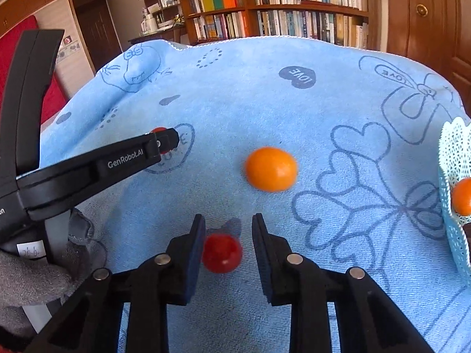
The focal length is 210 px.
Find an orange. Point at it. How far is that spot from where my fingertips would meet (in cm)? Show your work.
Where the fingertips would meet: at (230, 223), depth ≈ 12.9 cm
Orange: at (271, 169), depth ≈ 15.6 cm
Ahead = object depth - fingertip depth = 15.6 - 12.9 = 2.7 cm
Right of the fingertips ≈ 3.1 cm
Down from the fingertips ≈ -3.5 cm
Total distance = √(ahead² + right² + down²) = √(2.7² + 3.1² + (-3.5)²) = 5.4 cm
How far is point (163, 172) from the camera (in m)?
0.21
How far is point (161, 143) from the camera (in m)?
0.16
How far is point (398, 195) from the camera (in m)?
0.14
